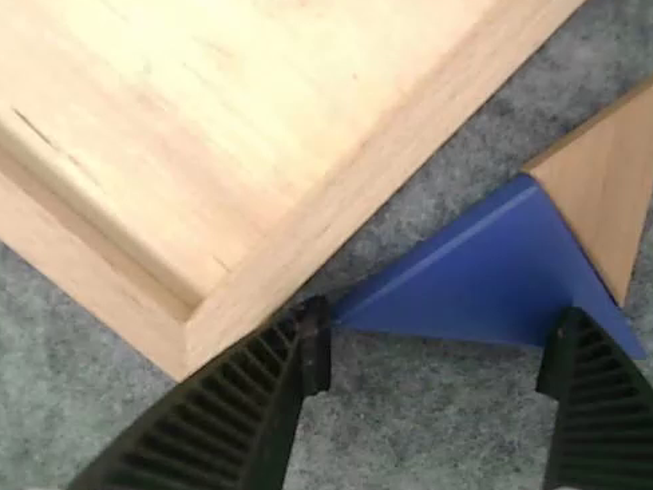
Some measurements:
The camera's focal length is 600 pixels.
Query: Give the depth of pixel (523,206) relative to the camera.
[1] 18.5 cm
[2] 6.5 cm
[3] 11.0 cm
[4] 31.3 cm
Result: 3
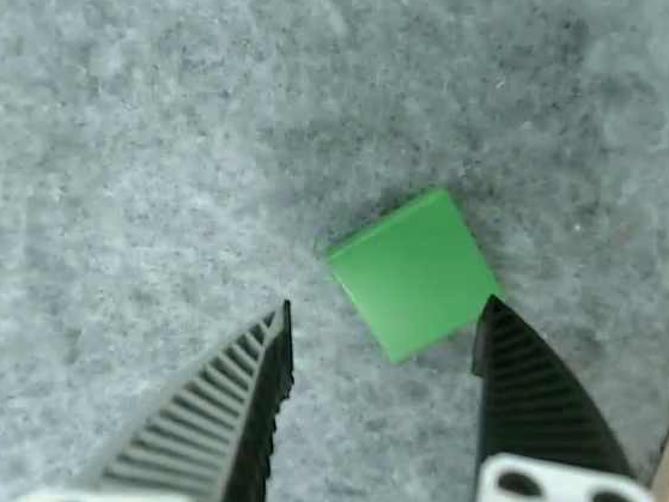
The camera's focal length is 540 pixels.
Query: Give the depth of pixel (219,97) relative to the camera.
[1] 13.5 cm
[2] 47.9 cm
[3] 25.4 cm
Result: 1
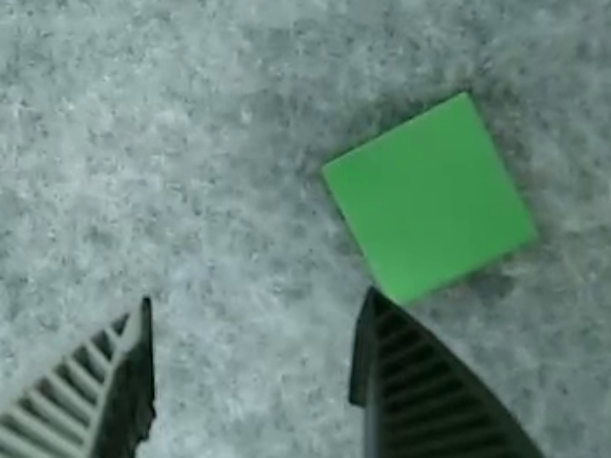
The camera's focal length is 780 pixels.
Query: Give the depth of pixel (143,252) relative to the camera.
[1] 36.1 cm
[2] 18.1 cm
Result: 2
